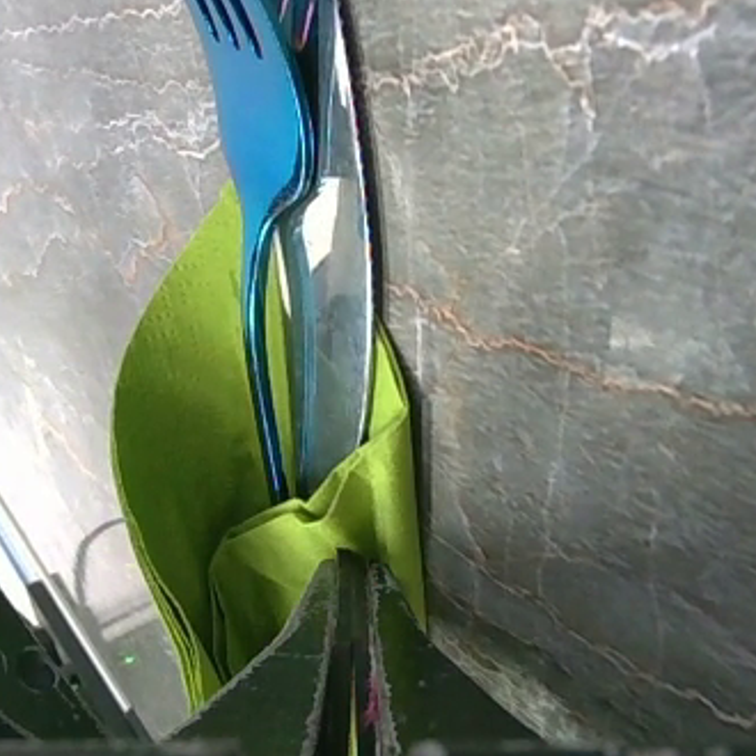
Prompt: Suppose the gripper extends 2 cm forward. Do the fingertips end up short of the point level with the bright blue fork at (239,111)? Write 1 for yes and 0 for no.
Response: 1

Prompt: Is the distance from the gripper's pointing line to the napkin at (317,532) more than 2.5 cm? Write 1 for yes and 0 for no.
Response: 0

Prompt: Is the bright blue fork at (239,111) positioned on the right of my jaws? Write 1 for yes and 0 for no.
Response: 0

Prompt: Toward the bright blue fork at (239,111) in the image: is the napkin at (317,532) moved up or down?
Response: up

